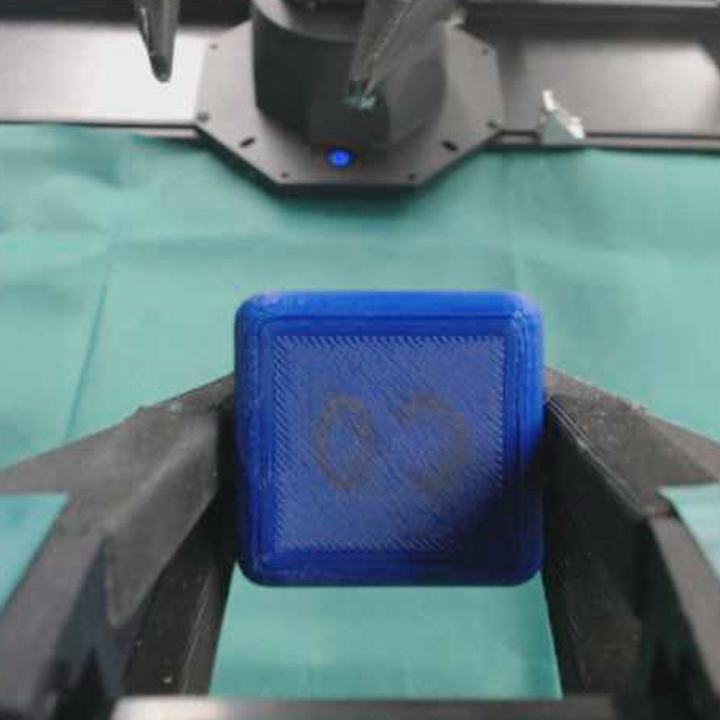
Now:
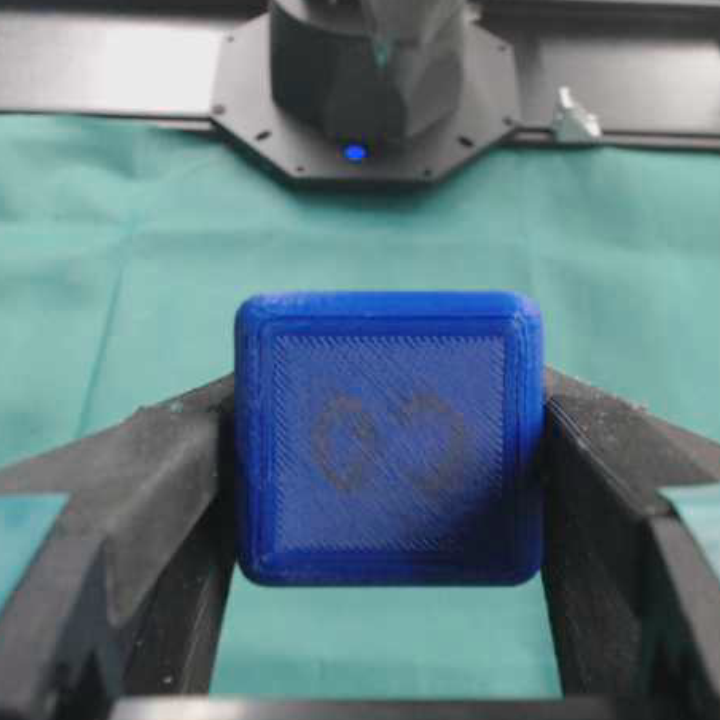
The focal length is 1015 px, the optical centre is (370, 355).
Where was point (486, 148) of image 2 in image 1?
[470, 152]
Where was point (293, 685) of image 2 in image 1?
[285, 693]
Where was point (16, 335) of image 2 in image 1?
[3, 346]
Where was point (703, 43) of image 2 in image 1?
[685, 44]
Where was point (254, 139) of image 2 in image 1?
[238, 146]
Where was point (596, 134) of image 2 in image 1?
[580, 136]
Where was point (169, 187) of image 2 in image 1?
[155, 195]
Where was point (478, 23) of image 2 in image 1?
[461, 26]
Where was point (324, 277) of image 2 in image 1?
[310, 284]
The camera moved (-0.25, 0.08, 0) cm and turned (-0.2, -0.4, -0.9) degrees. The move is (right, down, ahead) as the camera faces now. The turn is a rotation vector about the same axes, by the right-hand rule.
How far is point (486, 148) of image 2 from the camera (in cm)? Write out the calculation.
Match in image 1: (470, 152)
Lens distortion: small
With the camera's turn undone = (470, 152) rotated by (0.2, 0.4, 0.9) degrees = (480, 150)
Parallax in x = 480 - 486 = -6 px, too small to triangulate
Depth: about 64.3 cm
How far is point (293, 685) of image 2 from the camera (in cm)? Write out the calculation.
Match in image 1: (285, 693)
Lens distortion: small
With the camera's turn undone = (285, 693) rotated by (0.2, 0.4, 0.9) degrees = (287, 688)
Parallax in x = 287 - 293 = -6 px, too small to triangulate
Depth: about 44.1 cm
